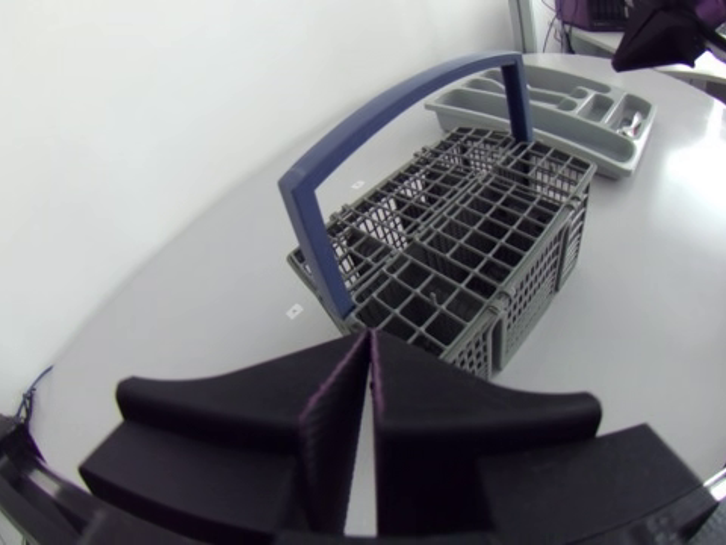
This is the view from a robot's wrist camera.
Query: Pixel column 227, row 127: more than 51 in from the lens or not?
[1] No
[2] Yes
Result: [1] No
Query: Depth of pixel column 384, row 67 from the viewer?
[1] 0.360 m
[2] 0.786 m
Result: [2] 0.786 m
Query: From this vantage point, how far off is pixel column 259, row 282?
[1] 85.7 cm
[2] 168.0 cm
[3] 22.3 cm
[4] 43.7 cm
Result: [4] 43.7 cm
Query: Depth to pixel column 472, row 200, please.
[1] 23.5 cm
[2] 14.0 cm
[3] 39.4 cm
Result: [1] 23.5 cm
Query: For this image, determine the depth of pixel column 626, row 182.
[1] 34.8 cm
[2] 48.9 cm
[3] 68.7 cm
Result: [1] 34.8 cm
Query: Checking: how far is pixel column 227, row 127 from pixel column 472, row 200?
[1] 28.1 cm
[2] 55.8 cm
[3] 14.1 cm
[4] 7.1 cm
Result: [2] 55.8 cm
